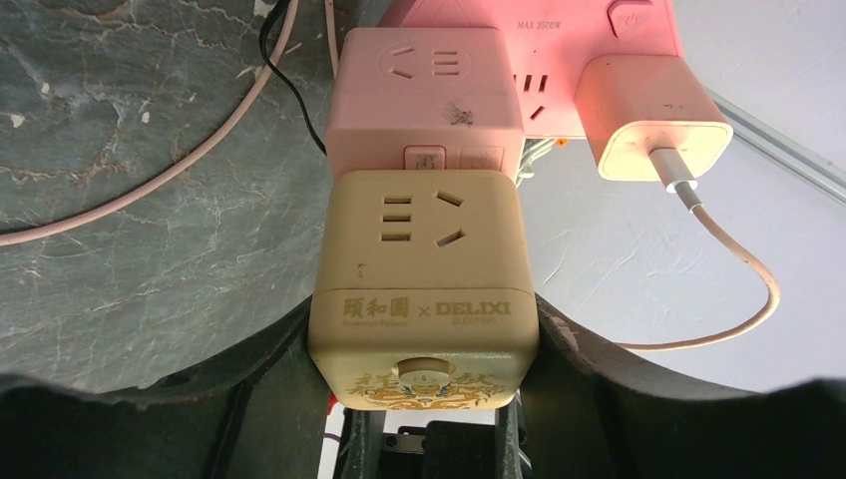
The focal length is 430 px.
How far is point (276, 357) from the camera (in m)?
0.09
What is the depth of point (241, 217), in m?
0.21
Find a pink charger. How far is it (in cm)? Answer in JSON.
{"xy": [653, 115], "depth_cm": 14.1}
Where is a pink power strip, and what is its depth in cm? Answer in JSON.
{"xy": [559, 30], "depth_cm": 15.6}
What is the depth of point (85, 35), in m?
0.11
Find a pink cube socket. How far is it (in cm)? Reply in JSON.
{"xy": [429, 90], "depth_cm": 12.6}
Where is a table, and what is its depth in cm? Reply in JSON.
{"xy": [200, 249], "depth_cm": 19.6}
